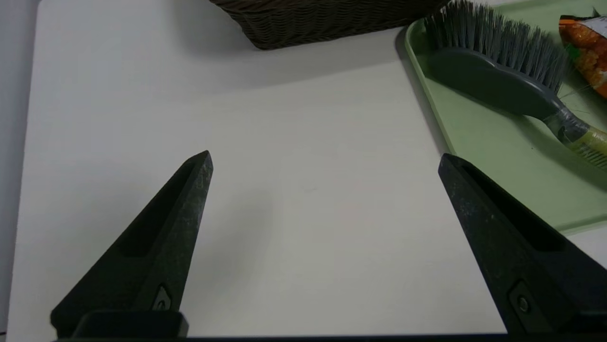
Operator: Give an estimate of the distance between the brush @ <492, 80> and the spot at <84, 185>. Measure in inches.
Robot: roughly 16.6in
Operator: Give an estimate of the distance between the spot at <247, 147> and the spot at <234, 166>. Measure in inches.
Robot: roughly 1.0in
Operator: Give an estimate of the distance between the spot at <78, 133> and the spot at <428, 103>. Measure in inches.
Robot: roughly 15.0in
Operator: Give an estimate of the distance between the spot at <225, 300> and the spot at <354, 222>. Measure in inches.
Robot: roughly 5.3in
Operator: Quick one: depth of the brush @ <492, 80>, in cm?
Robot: Somewhere near 30.1cm.
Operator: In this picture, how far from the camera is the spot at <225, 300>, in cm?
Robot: I'd estimate 26.4cm.
